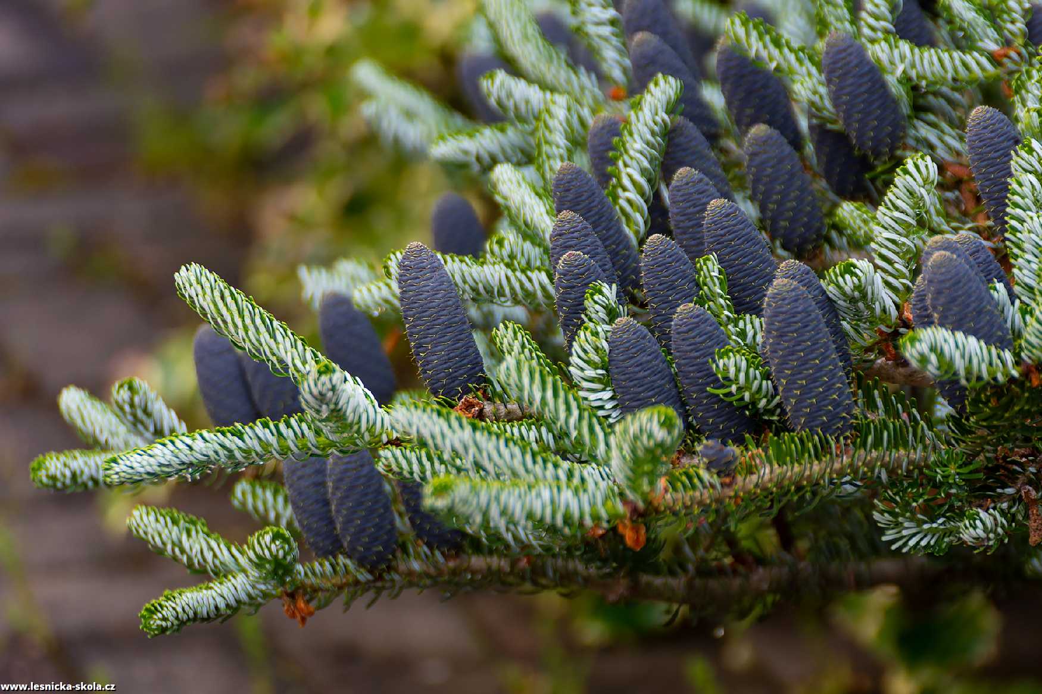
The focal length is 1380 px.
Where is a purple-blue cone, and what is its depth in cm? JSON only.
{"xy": [437, 325], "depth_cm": 53.1}
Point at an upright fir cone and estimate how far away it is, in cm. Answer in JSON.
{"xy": [958, 309], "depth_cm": 46.6}
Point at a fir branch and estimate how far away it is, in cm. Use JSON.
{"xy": [220, 449], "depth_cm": 49.5}
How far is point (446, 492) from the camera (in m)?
0.444
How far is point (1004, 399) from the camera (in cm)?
47.7
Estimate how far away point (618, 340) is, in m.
0.496
